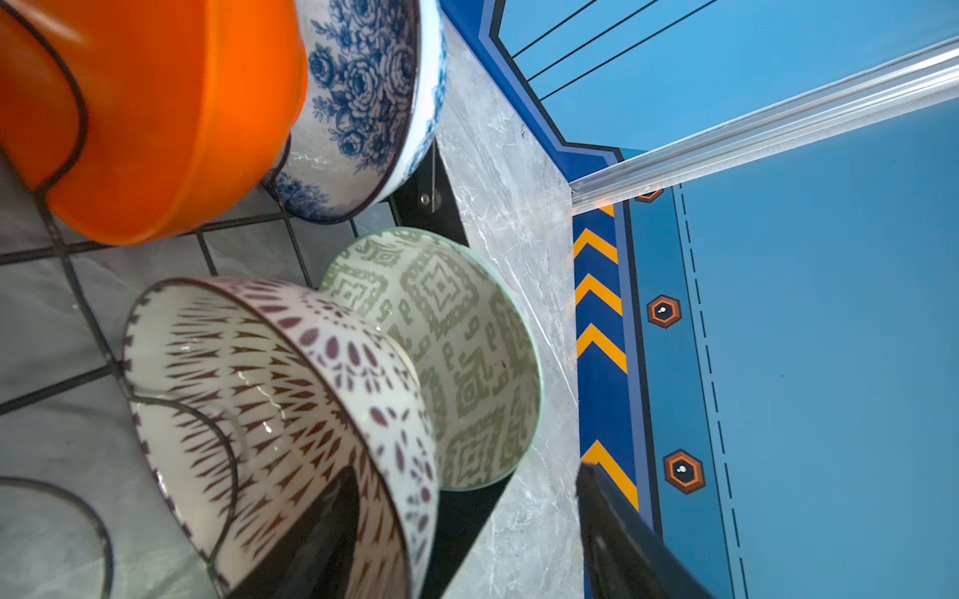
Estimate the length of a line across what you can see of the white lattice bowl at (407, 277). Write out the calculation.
True span ≈ 10.8 cm
Opposite edges: (380, 231), (519, 461)
Span in pixels = √((519 − 380)² + (461 − 231)²) = 269 px
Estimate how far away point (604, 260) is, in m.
0.568
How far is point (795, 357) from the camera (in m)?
0.390
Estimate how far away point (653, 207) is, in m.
0.543
